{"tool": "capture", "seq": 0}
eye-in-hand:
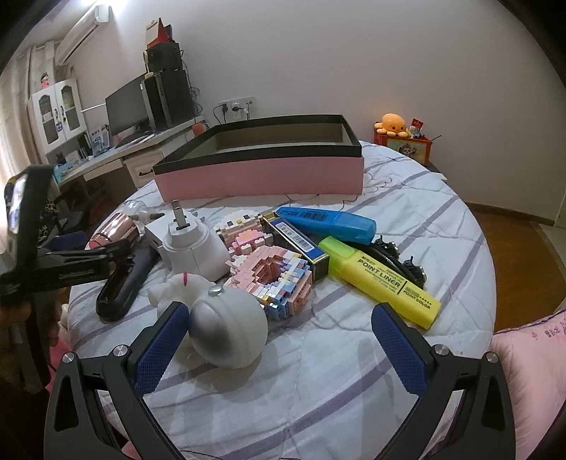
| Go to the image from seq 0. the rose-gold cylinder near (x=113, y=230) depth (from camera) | 189 millimeters |
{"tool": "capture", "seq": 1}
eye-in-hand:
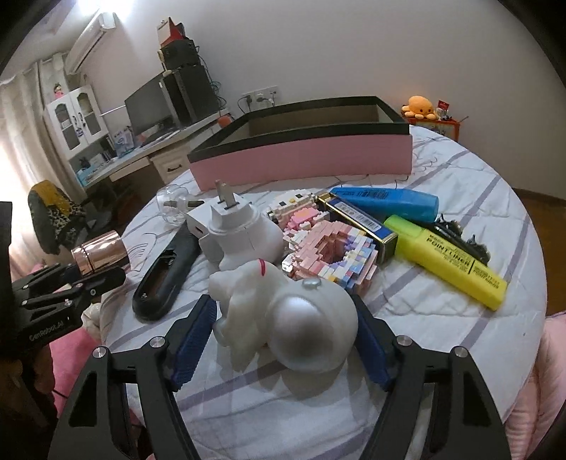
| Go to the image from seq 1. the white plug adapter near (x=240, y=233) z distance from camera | 134 millimeters |
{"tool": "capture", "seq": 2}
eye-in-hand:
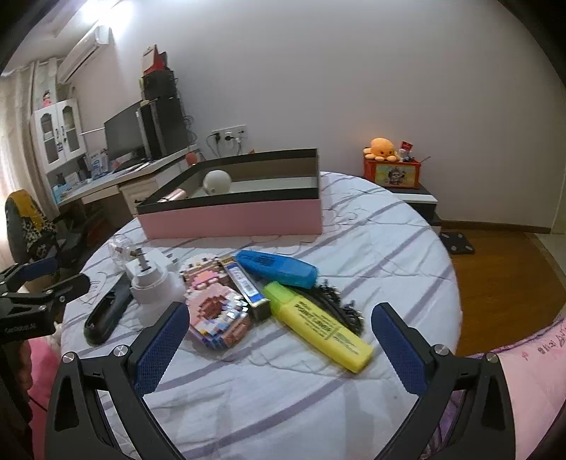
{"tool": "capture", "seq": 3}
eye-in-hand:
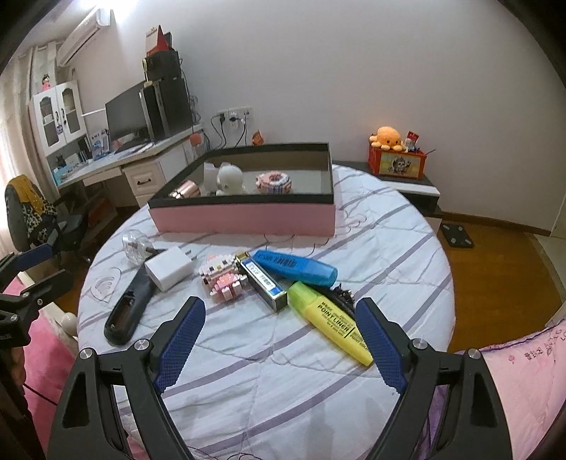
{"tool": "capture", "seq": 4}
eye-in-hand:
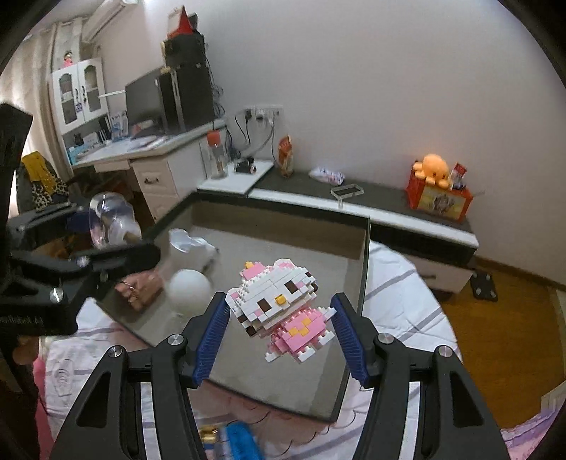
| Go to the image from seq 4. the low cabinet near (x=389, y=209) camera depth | 917 millimeters |
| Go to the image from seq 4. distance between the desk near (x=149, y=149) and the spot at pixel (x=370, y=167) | 1139 millimeters |
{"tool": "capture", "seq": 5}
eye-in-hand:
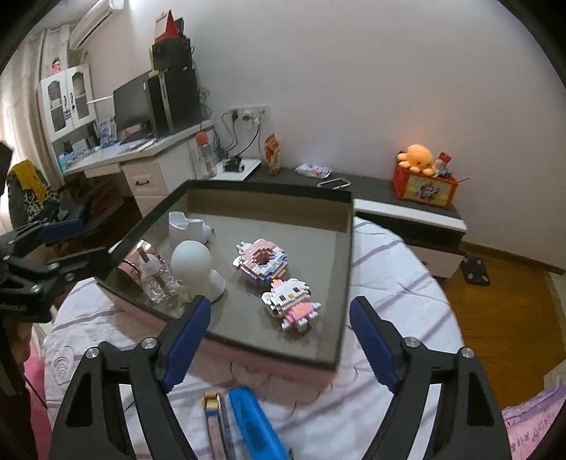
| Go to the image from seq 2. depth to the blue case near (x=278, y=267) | 188 millimeters |
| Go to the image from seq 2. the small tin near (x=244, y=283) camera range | 186 millimeters |
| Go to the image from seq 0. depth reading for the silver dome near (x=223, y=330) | 95 millimeters |
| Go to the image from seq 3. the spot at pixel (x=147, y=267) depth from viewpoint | 221 millimeters |
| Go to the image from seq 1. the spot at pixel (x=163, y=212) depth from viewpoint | 234 millimeters |
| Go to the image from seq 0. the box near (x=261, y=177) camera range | 250 millimeters |
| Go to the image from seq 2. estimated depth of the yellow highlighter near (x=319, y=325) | 144 millimeters |
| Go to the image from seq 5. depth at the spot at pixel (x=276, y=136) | 1168 millimeters |
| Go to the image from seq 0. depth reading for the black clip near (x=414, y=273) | 134 millimeters |
